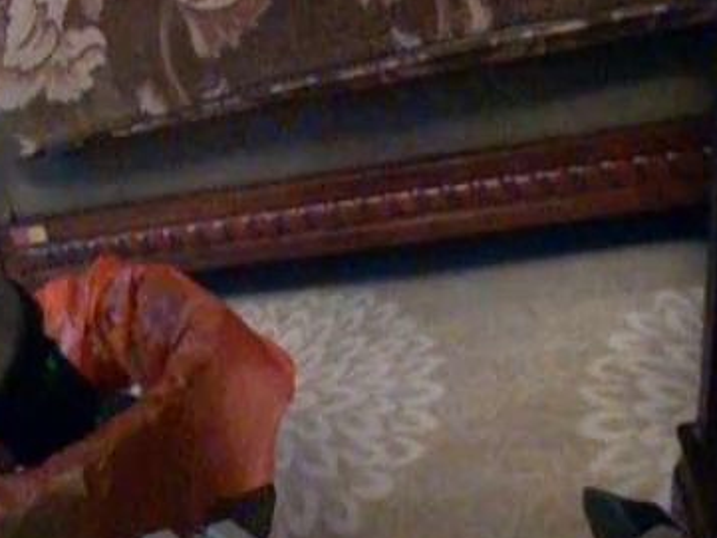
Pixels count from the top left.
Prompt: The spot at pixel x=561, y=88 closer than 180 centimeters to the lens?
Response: Yes.

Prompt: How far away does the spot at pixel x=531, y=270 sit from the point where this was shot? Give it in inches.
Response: 36.5 inches.

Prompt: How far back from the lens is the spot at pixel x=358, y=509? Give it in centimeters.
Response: 66.6 centimeters.

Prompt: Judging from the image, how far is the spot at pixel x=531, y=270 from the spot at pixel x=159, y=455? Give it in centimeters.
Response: 67.2 centimeters.

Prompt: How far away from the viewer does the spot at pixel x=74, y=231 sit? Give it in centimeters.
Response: 96.7 centimeters.

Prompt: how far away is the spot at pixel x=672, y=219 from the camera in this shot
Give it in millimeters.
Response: 937 millimeters.

